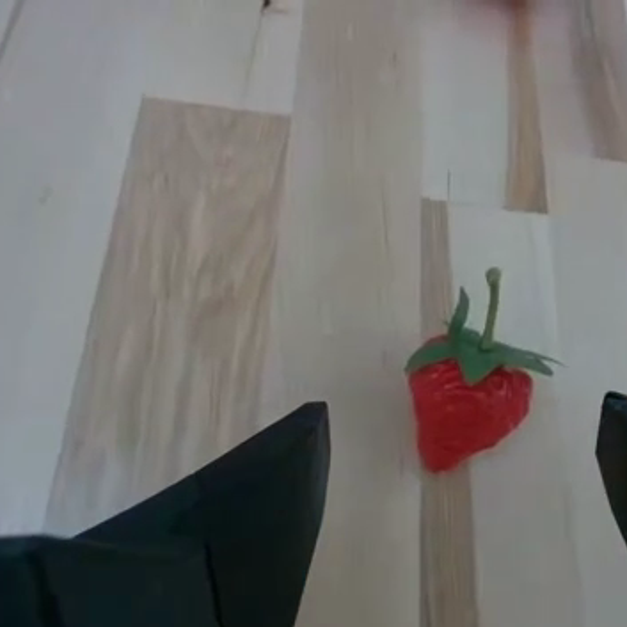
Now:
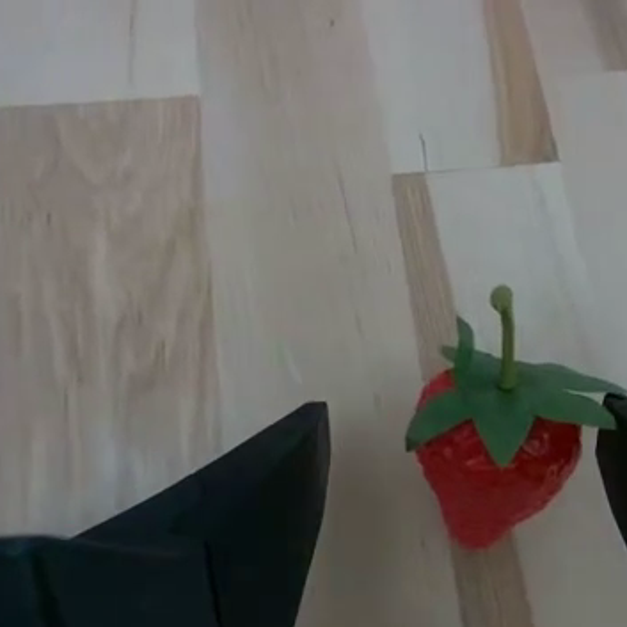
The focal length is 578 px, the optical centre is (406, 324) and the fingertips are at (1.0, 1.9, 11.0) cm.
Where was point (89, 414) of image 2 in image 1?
[170, 322]
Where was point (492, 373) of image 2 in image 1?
[475, 336]
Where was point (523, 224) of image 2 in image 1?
[514, 254]
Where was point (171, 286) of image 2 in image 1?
[247, 243]
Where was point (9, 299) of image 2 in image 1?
[127, 228]
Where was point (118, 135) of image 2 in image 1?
[227, 132]
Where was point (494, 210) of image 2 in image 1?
[494, 239]
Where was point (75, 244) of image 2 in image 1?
[182, 197]
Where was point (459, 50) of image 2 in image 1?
[487, 119]
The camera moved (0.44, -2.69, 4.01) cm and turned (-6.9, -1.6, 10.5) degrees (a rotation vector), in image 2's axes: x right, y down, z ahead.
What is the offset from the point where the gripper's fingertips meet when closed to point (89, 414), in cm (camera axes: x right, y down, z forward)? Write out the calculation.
Same point in image 1: (170, 322)
Lens distortion: small
Without the rotation = (170, 322) rotated by (6.9, 1.6, -10.5) degrees = (185, 294)
Parallax in y = 294 - 414 = -120 px
Pixels from centre = 294 - 324 = -30 px
Depth = (focal length · move down - pixels from centre · move ahead) / parallax = (578 · (-2.69) - (-30) · 4.01) / (-120) = (-1554.82 - (-120.3)) / (-120) = -1434.52 / (-120) = 12.0 cm
Right of the camera = (x - centre x) · depth / focal length = (89 - 406) · 12.0 / 578 = -6.6 cm
Down from the camera = (y - centre y) · depth / focal length = (414 - 324) · 12.0 / 578 = 1.9 cm
From the fingertips = (right, down, depth) - fingertips = (-6.6, 1.9, 12.0) - (1.0, 1.9, 11.0) = (-7.6, 0.0, 1.0) cm
Between the fingers? no
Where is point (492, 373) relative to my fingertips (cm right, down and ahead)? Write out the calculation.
Same point in image 1: (475, 336)
Lens distortion: small
Without the rotation = (475, 336) rotated by (6.9, 1.6, -10.5) degrees = (486, 252)
Parallax in y = 252 - 373 = -121 px
Pixels from centre = 252 - 324 = -72 px
Depth = (focal length · move down - pixels from centre · move ahead) / parallax = (578 · (-2.69) - (-72) · 4.01) / (-121) = (-1554.82 - (-288.72)) / (-121) = -1266.1 / (-121) = 10.5 cm
Right of the camera = (x - centre x) · depth / focal length = (492 - 406) · 10.5 / 578 = 1.6 cm
Down from the camera = (y - centre y) · depth / focal length = (373 - 324) · 10.5 / 578 = 0.9 cm
From the fingertips = (right, down, depth) - fingertips = (1.6, 0.9, 10.5) - (1.0, 1.9, 11.0) = (0.6, -1.0, -0.5) cm
Between the fingers? maybe
